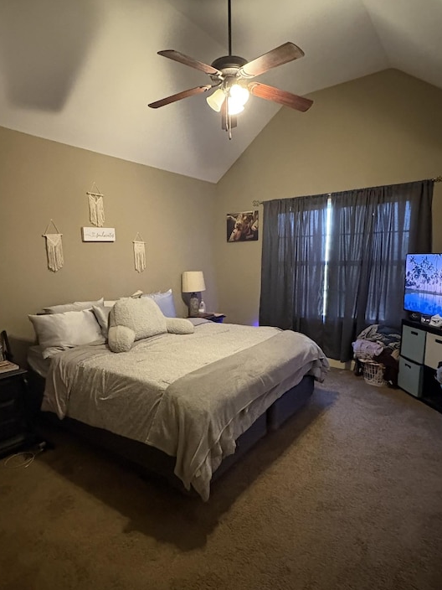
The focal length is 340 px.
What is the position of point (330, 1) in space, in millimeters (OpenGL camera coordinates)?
(818, 2211, -2748)

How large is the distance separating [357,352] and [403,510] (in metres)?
2.19

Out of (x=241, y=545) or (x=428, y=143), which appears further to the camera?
(x=428, y=143)

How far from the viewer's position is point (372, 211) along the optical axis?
163 inches

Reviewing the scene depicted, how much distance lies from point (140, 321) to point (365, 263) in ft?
9.04

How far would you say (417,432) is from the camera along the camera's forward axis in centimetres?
281

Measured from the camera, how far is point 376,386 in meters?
3.81

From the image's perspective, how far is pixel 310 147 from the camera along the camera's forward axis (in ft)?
14.9

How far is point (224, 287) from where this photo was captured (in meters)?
5.47

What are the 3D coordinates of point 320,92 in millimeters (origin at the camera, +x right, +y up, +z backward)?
(1214, 2486, -4419)

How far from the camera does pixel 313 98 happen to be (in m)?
4.48

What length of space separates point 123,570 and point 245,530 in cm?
65

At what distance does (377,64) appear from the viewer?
3.86m

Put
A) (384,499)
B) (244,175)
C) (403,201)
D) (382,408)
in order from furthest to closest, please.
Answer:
(244,175) > (403,201) > (382,408) > (384,499)

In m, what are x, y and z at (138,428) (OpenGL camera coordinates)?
(-0.50, -0.82, -1.99)

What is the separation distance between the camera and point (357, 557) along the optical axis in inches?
63.9

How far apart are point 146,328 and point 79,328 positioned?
0.60 m

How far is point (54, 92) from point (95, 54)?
464 mm

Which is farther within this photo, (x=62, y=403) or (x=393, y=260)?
(x=393, y=260)

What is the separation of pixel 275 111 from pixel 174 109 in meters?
1.63

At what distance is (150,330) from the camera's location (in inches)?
125

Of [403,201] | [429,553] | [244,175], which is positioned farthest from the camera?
[244,175]

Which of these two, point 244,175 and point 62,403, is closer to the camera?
point 62,403
